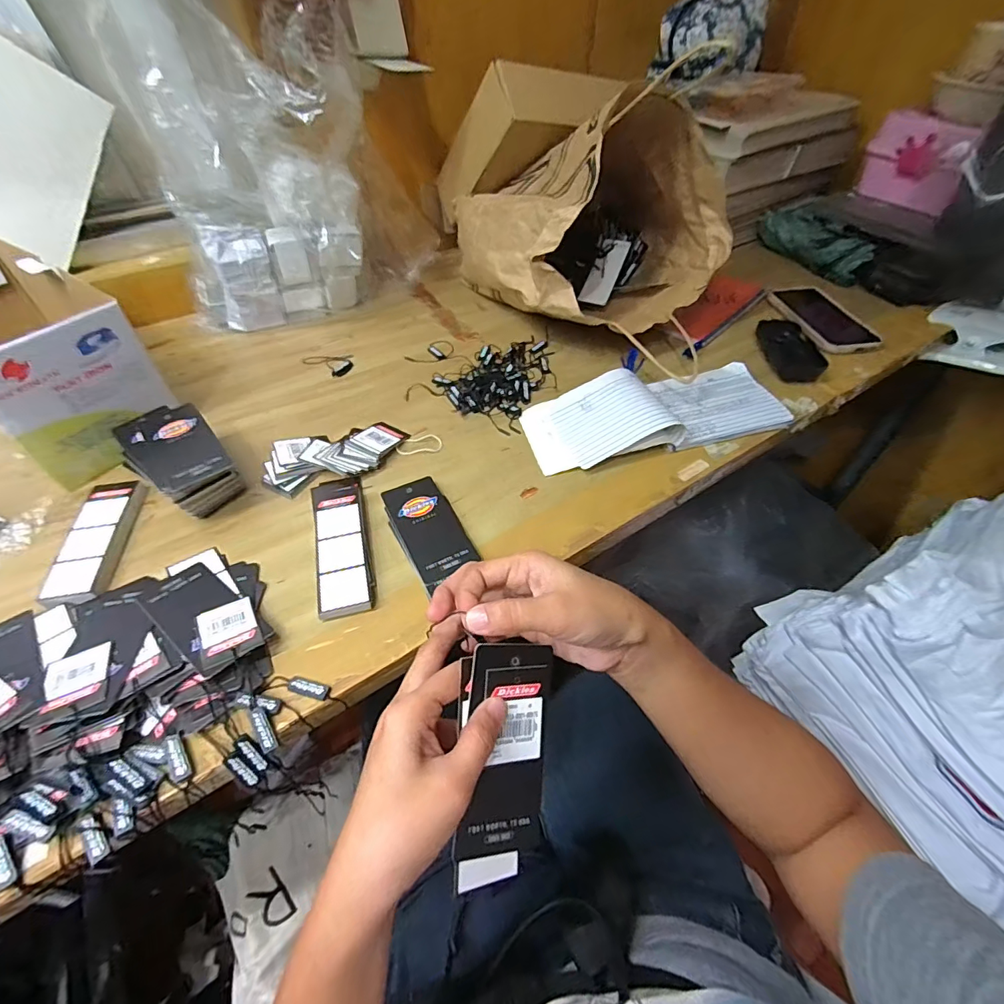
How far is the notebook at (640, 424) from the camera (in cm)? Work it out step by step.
Endpoints: (525, 434), (764, 387)
Actual span ≈ 25.5 cm
Apparent span = √((764 − 525)² + (434 − 387)²) = 244 px
Focal length ≈ 470 px
Depth = focal length × actual span / apparent span = 470 × 25.5 / 244 = 49.1 cm
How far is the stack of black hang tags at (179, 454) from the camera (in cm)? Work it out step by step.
Endpoints: (145, 413), (214, 513)
Actual span ≈ 11.0 cm
Apparent span = √((214 − 145)² + (513 − 413)²) = 121 px
Depth = focal length × actual span / apparent span = 470 × 11.0 / 121 = 42.7 cm
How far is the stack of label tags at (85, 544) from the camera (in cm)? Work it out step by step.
Endpoints: (129, 481), (67, 603)
Actual span ≈ 11.4 cm
Apparent span = √((129 − 67)² + (603 − 481)²) = 137 px
Depth = focal length × actual span / apparent span = 470 × 11.4 / 137 = 39.1 cm
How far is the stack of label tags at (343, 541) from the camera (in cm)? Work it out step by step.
Endpoints: (339, 480), (347, 615)
Actual span ≈ 11.4 cm
Apparent span = √((347 − 339)² + (615 − 480)²) = 135 px
Depth = focal length × actual span / apparent span = 470 × 11.4 / 135 = 39.7 cm
